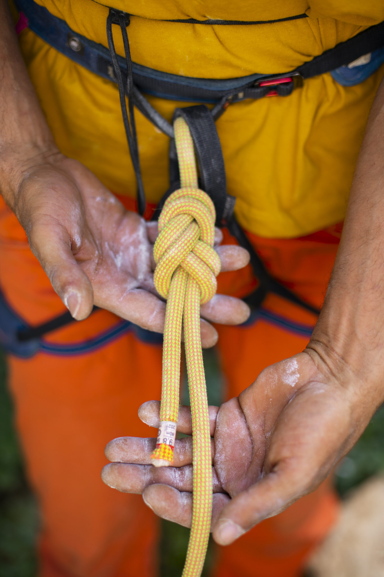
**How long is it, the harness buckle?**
~5.0 cm

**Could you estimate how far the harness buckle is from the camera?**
~60.3 cm

